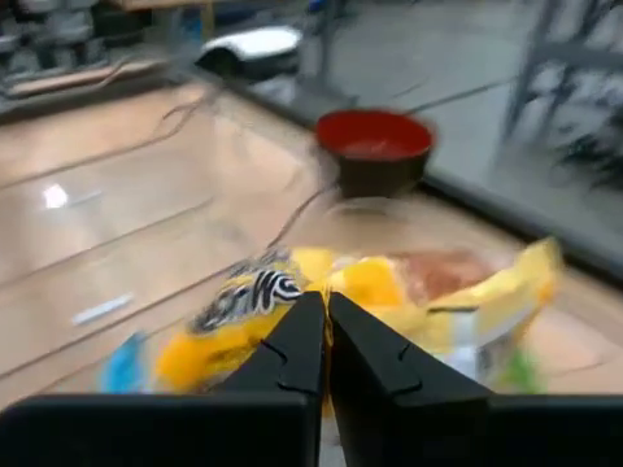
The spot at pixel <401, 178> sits 36.9 centimetres from the camera.
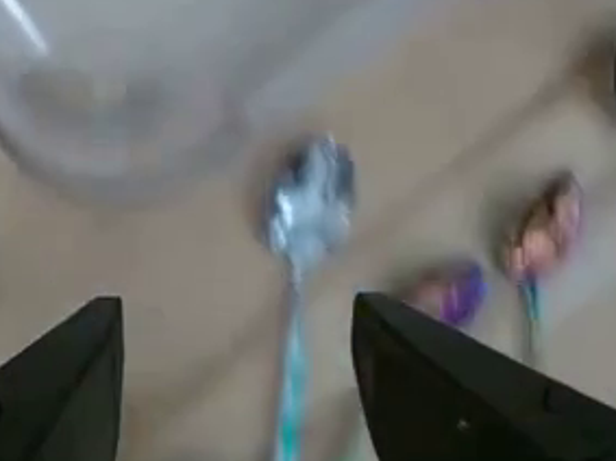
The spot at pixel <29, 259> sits 25.8 centimetres from the camera.
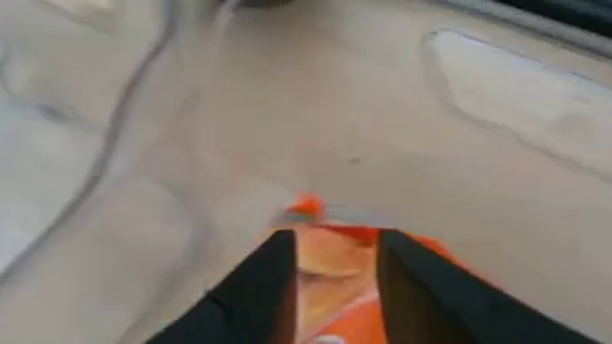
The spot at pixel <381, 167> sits 23.7 centimetres from the camera.
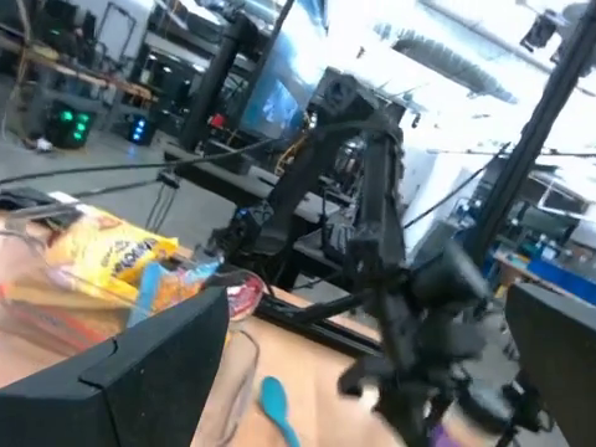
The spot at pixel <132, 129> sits 539.4 centimetres from the camera.
